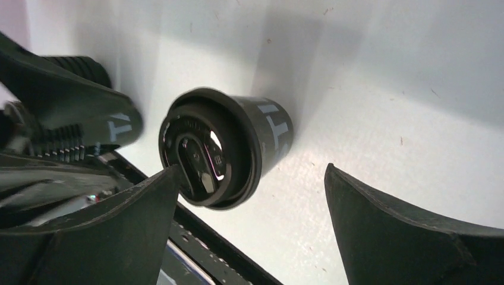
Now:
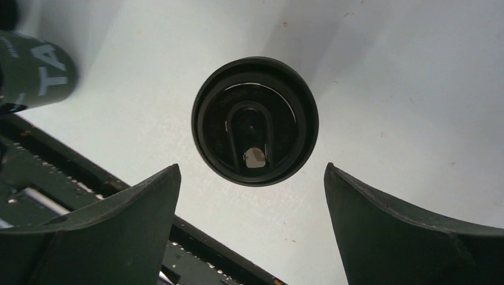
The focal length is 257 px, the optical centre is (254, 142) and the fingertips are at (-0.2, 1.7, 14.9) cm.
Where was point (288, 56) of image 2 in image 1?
[278, 71]
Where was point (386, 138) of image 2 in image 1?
[408, 145]
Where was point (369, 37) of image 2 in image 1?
[358, 29]
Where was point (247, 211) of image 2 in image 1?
[273, 232]
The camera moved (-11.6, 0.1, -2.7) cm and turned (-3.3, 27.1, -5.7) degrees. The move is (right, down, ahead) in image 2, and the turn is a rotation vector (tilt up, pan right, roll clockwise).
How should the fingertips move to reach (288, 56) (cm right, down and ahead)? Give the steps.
In image 1: (278, 71)
Lens distortion: small
With the camera's turn undone = (278, 71) rotated by (3.3, -27.1, 5.7) degrees = (160, 46)
Parallax in x = 160 − 288 = -128 px
Pixels from centre = 160 − 254 = -94 px
Depth = (focal length × move right − pixels from centre × move ahead) / parallax = (257 × (-11.6) − (-94) × (-2.7)) / (-128) = (-2981.2 − 253.8) / (-128) = -3235 / (-128) = 25.3 cm
Right of the camera = (x − centre x) × depth / focal length = (288 − 254) × 25.3 / 257 = 3.3 cm
Down from the camera = (y − centre y) × depth / focal length = (56 − 142) × 25.3 / 257 = -8.5 cm
Offset = (right, down, depth) − fingertips = (3.3, -8.5, 25.3) − (-0.2, 1.7, 14.9) = (3.5, -10.2, 10.4) cm
Would the fingertips close on that exact spot? no
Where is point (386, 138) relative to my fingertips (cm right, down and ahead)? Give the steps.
In image 1: (408, 145)
Lens distortion: small
With the camera's turn undone = (408, 145) rotated by (3.3, -27.1, 5.7) degrees = (271, 138)
Parallax in x = 271 − 386 = -115 px
Pixels from centre = 271 − 254 = 17 px
Depth = (focal length × move right − pixels from centre × move ahead) / parallax = (257 × (-11.6) − 17 × (-2.7)) / (-115) = (-2981.2 − (-45.9)) / (-115) = -2935.3 / (-115) = 25.5 cm
Right of the camera = (x − centre x) × depth / focal length = (386 − 254) × 25.5 / 257 = 13.1 cm
Down from the camera = (y − centre y) × depth / focal length = (138 − 142) × 25.5 / 257 = -0.4 cm
Offset = (right, down, depth) − fingertips = (13.1, -0.4, 25.5) − (-0.2, 1.7, 14.9) = (13.3, -2.1, 10.6) cm
Would the fingertips close on that exact spot? no
